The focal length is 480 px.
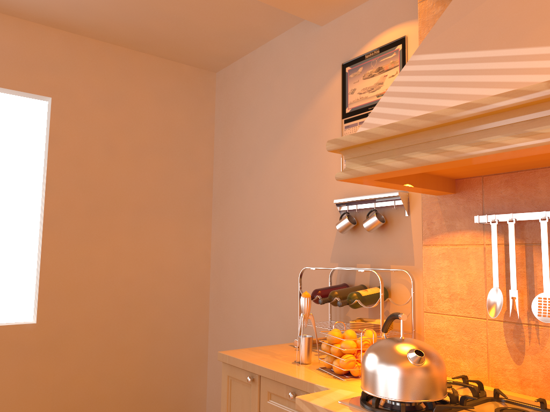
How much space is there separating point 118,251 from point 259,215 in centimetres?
95

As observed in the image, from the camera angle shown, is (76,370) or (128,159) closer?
(76,370)

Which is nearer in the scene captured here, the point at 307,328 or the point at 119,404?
the point at 307,328

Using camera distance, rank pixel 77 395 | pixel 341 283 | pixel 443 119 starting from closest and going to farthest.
pixel 443 119
pixel 341 283
pixel 77 395

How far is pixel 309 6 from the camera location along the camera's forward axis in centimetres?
247

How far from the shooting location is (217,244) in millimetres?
3429

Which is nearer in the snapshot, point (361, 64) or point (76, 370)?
point (361, 64)

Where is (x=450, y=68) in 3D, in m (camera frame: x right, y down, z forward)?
(0.50, -0.39, 1.34)

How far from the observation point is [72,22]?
2884mm

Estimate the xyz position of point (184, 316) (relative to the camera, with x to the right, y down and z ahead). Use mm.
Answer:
(-633, 772, 3334)

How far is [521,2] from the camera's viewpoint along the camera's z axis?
1.27 metres

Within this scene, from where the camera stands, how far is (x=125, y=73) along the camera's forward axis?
322cm

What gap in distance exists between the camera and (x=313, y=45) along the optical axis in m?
2.73

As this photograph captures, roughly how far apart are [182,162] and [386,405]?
2.45m

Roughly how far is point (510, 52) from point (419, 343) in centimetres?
82

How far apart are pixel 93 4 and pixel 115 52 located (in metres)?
0.53

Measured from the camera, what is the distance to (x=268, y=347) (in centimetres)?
225

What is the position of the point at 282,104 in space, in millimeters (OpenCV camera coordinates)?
(45, -626, 2931)

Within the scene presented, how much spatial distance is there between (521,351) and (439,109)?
85 centimetres

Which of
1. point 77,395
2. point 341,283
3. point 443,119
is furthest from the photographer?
point 77,395

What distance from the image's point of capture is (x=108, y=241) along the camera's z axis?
3.06 metres

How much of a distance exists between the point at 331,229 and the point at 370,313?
0.48 meters

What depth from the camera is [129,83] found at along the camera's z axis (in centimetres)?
323
